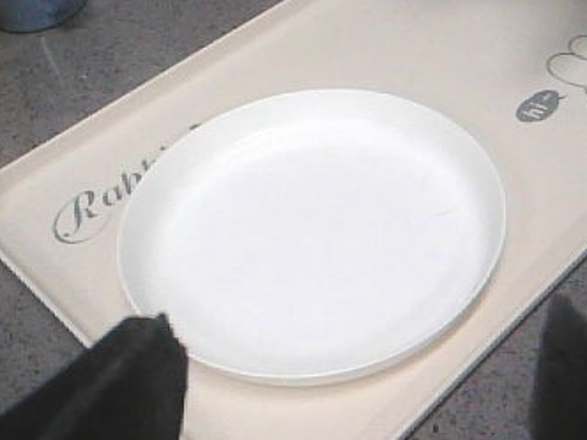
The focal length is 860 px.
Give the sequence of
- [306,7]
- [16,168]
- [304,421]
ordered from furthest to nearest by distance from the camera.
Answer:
[306,7], [16,168], [304,421]

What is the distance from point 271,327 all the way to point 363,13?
9.92 inches

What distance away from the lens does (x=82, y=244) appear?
44.8cm

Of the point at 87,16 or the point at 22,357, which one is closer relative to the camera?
the point at 22,357

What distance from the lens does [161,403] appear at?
0.11 meters

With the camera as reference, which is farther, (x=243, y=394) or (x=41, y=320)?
(x=41, y=320)

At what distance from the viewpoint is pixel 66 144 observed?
1.628ft

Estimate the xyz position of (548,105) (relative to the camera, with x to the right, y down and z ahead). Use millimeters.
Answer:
(141, -64, 469)

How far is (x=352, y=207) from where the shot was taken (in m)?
0.43

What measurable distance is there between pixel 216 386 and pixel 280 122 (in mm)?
159

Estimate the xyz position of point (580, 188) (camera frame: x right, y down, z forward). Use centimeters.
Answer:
(14.3, -1.6, 42.4)

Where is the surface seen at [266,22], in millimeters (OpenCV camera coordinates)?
(-17, -127, 552)

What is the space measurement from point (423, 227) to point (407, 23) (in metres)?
0.18

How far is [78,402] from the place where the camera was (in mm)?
92

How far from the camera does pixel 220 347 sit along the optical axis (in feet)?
1.26

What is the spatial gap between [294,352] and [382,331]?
0.04 m

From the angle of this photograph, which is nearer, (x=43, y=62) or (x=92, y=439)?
(x=92, y=439)

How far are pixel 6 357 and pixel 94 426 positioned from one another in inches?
13.24

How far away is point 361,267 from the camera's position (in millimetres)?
406

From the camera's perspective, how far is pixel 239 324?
39.4cm

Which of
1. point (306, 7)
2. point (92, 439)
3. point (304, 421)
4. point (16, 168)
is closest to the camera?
point (92, 439)

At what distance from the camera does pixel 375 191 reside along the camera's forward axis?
438mm

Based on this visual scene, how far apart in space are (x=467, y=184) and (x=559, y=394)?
31.8 centimetres
